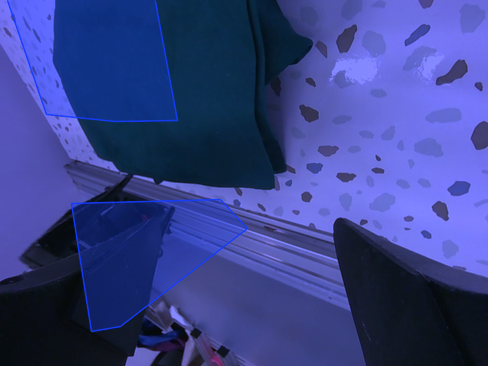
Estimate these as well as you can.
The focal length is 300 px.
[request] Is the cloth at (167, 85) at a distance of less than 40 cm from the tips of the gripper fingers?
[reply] yes
